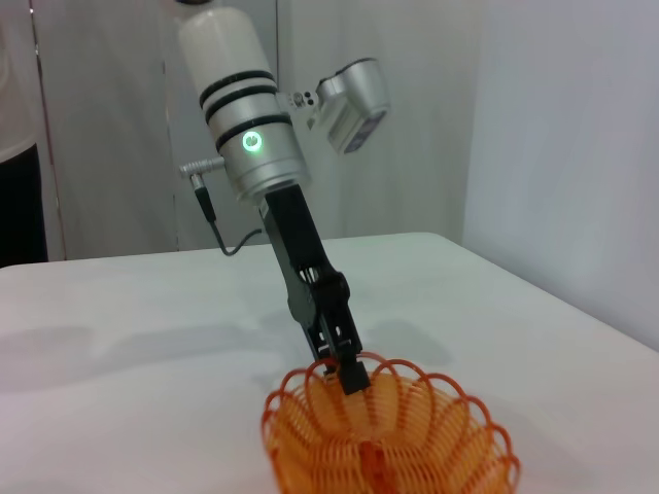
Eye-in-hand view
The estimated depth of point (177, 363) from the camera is 0.535m.
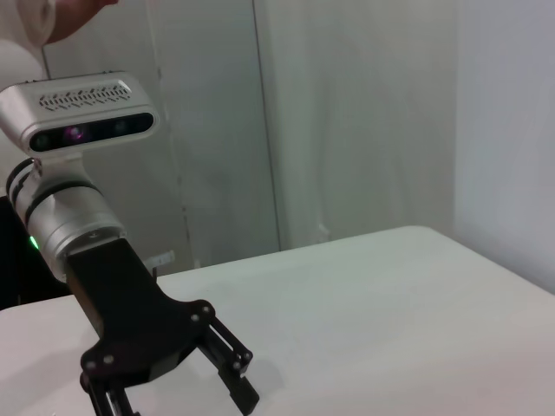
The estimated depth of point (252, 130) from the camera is 1.939m.
